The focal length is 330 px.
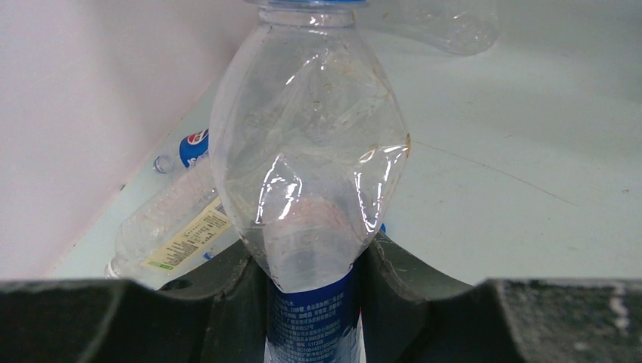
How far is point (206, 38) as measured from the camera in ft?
2.041

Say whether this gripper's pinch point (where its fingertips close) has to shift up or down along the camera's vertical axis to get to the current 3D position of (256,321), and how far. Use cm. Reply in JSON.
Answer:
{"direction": "down", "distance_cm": 2.1}

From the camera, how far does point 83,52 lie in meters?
0.509

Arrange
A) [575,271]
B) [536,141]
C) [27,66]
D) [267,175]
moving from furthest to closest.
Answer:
[27,66] → [536,141] → [575,271] → [267,175]

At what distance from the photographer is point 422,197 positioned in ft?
1.120

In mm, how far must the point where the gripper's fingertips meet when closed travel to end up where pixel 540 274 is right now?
223

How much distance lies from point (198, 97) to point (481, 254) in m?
0.588

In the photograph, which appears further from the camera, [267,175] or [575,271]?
[575,271]

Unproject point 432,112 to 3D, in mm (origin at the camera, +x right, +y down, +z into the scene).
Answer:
(129, -83, 384)

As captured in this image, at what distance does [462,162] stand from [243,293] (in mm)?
313

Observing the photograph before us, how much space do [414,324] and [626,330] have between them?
0.026 metres

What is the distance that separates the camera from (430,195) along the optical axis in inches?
13.31

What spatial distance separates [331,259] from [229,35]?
0.670 meters

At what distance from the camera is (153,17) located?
1.811ft

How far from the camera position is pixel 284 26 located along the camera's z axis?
0.083 meters

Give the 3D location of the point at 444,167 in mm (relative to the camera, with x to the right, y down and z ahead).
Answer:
(129, -16, 346)

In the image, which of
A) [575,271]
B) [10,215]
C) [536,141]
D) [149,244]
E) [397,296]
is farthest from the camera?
[10,215]

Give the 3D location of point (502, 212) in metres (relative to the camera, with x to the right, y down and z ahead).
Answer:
(0.166, 0.028, 0.301)

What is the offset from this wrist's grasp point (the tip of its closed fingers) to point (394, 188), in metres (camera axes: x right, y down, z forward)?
(0.080, -0.011, 0.205)

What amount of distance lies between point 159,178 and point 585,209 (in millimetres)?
594

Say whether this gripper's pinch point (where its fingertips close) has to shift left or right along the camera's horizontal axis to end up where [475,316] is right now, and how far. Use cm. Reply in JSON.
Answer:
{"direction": "right", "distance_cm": 2.0}

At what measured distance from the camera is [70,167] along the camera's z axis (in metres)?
0.559

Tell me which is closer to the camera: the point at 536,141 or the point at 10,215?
the point at 536,141

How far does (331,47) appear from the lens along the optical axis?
0.282 ft

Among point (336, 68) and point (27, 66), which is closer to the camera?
point (336, 68)

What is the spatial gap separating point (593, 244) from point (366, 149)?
0.269m

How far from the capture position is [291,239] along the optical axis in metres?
0.086
